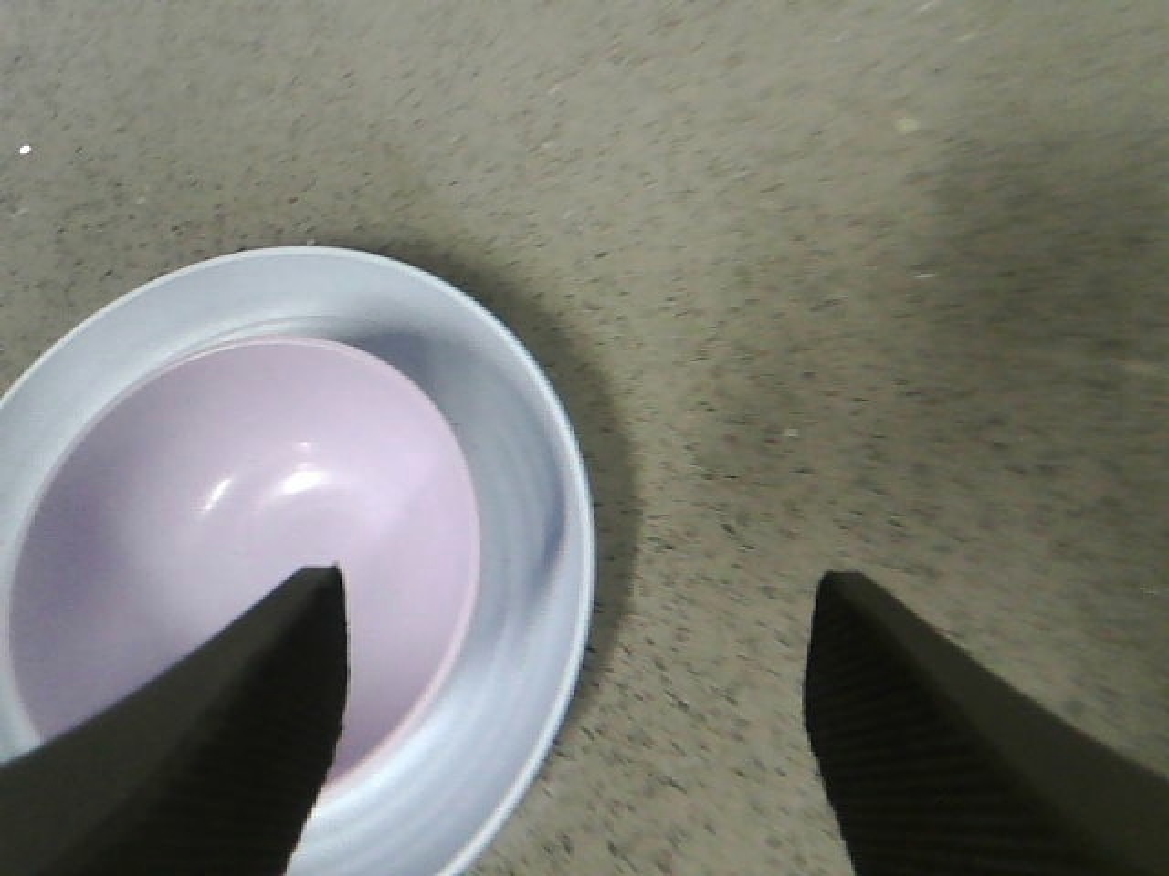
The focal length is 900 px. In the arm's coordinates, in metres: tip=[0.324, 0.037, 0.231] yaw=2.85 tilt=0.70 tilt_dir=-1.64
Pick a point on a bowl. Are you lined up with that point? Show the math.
Bowl: at (265, 457)
Going straight down, the gripper lands at: (670, 672)
Error right in the image ≈ -0.129 m
Error up in the image ≈ 0.066 m
Image right, in the arm's axes = (cos(yaw), sin(yaw)) = (cos(2.85), sin(2.85)) = (-0.958, 0.287)
Image up, in the arm's axes = (-sin(yaw), cos(yaw)) = (-0.287, -0.958)
Move = error right × image right + error up × image up = -0.129 × (-0.958, 0.287) + 0.066 × (-0.287, -0.958) = (0.105, -0.100) m
Target = tip + move = (0.324, 0.037) + (0.105, -0.100) = (0.429, -0.063) m
Length of the move = √(0.105² + (-0.100)²) = 0.145 m
Lined up (within 0.02 m)? 0.145 ≥ 0.02, so no
